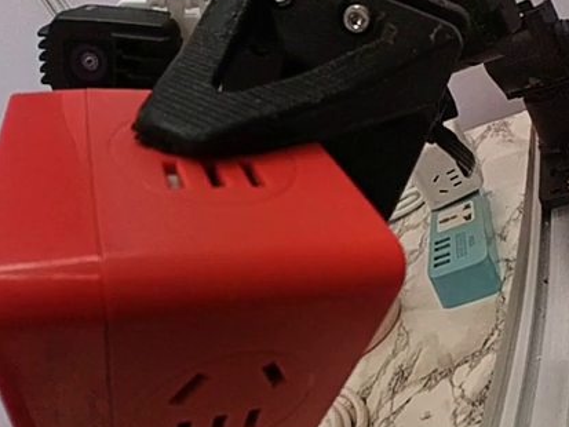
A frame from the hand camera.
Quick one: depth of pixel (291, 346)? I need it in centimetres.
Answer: 7cm
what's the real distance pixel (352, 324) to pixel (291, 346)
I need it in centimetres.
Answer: 1cm
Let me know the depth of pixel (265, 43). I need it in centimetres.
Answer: 12cm
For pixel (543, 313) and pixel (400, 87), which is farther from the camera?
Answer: Pixel (543, 313)
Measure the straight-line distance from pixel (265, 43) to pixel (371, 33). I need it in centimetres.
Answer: 3cm
